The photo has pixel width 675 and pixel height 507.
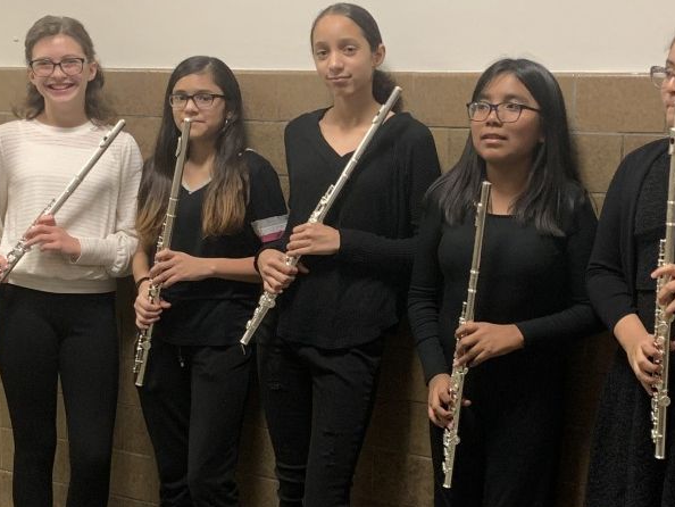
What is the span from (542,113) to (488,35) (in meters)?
0.33

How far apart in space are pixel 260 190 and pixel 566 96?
0.77 meters

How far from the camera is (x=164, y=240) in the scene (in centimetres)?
257

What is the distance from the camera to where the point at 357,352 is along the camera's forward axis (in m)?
2.35

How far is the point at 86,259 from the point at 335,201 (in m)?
0.70

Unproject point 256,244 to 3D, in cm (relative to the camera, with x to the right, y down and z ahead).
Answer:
(-20, -2, 258)

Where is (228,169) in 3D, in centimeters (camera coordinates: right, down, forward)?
(-26, -20, 253)

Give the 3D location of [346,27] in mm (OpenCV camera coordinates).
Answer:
(21, -504, 2340)

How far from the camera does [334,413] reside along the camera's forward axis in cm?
233

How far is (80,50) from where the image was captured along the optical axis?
276cm

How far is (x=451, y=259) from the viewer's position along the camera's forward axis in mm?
2170

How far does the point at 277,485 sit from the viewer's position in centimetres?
270

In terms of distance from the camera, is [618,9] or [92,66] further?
[92,66]

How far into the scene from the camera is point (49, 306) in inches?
108

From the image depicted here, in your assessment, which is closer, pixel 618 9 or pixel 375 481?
pixel 618 9

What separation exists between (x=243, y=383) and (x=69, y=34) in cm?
100

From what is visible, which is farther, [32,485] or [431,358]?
[32,485]

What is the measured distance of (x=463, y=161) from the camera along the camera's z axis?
2.22 meters

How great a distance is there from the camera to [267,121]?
8.89ft

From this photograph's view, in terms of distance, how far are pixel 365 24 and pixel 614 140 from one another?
0.62 meters

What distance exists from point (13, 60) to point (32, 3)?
0.18 m
